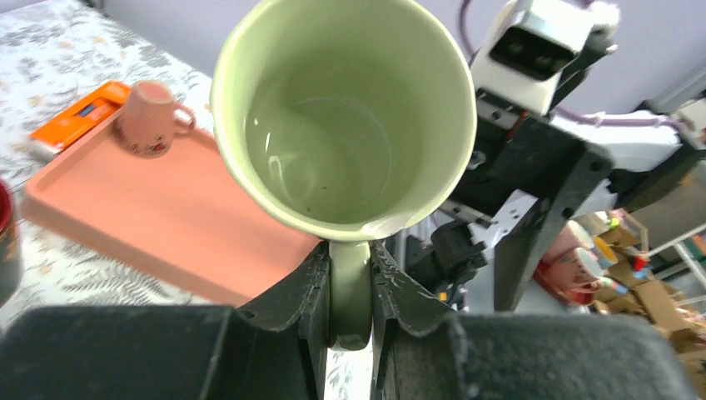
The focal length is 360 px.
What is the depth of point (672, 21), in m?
0.60
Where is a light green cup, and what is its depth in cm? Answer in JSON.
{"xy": [344, 102], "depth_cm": 17.5}
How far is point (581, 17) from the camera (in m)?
0.19
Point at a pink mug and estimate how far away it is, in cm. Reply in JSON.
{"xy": [148, 122], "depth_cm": 45.5}
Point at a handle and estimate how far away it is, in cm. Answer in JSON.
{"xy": [349, 253], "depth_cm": 12.8}
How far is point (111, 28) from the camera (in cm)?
64.1
